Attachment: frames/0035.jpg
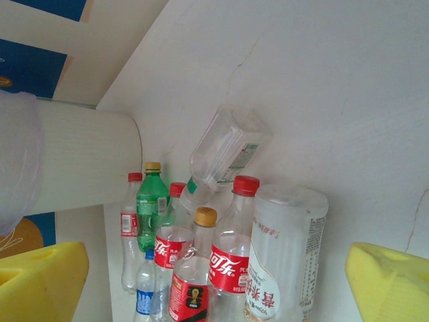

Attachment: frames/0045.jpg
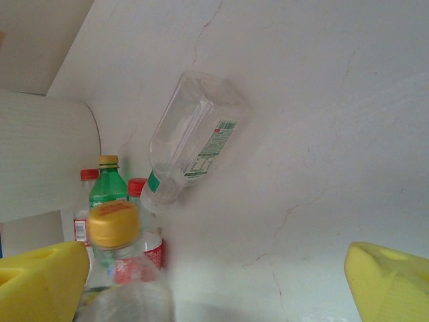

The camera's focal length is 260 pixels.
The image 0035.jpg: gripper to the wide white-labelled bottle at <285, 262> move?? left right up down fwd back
right 2 in, down 4 in, forward 4 in
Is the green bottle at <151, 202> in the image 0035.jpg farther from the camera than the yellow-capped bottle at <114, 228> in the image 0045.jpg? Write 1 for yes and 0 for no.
1
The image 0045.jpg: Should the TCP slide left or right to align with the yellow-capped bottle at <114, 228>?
left
